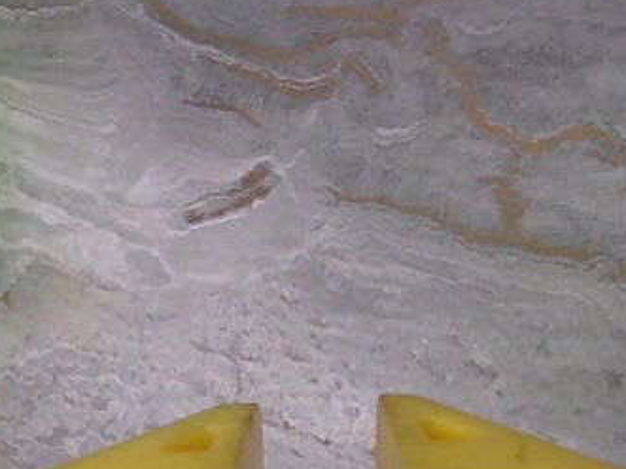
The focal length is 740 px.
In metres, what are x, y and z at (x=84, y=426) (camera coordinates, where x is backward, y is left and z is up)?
(-0.172, 0.052, -0.043)

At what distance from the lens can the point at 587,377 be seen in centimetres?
10.6

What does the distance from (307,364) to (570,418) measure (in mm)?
46

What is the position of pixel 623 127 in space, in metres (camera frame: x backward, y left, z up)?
(-0.097, -0.041, 0.014)

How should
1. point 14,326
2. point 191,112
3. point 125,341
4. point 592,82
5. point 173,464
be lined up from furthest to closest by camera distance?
point 14,326, point 125,341, point 191,112, point 592,82, point 173,464

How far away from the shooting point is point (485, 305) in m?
0.113

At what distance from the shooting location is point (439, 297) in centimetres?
11.7

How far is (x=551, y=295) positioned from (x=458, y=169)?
0.074 feet

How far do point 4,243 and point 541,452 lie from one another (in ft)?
0.469

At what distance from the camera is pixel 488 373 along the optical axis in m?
0.115

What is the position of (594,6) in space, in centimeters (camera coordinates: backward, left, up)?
(-9.6, -3.8, 3.1)

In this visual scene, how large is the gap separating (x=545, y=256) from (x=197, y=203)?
0.067 meters

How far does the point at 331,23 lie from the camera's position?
0.391 feet

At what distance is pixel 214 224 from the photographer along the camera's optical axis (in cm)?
14.1

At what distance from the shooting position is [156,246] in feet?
0.493

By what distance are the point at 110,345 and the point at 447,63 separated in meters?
0.097

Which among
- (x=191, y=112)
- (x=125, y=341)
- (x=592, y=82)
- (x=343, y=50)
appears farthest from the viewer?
(x=125, y=341)

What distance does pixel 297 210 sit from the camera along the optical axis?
12.9cm

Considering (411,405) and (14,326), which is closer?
(411,405)

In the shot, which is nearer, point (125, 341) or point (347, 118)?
point (347, 118)

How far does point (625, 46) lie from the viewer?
0.095m

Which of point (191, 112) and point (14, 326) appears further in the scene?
point (14, 326)

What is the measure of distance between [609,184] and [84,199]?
0.109m
